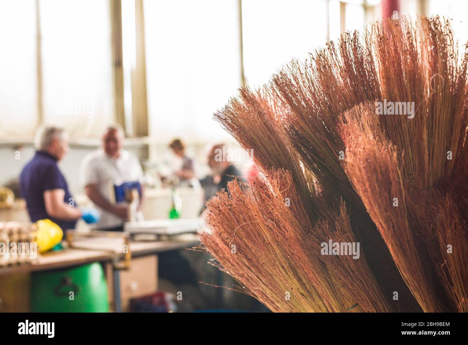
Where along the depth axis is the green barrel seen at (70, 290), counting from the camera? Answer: It's 187.6 in away.
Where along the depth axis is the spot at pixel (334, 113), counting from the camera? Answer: It's 101.8 in away.
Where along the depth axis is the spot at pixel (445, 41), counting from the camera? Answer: It's 99.6 in away.
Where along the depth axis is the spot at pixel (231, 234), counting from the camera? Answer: It's 103.1 in away.
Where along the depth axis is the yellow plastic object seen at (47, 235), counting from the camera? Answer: It's 190.8 in away.
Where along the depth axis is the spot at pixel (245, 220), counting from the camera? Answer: It's 102.3 in away.
